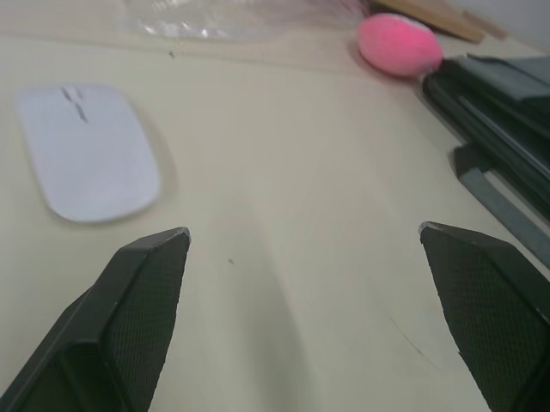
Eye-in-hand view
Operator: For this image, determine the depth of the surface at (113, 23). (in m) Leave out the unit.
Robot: 0.29
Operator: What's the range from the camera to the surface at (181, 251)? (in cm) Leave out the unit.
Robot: 9
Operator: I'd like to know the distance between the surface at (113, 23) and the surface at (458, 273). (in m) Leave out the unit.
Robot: 0.33
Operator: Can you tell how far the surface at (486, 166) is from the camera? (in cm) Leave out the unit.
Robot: 31
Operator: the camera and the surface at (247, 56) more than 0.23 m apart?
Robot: Yes
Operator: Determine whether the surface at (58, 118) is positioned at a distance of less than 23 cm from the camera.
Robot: Yes
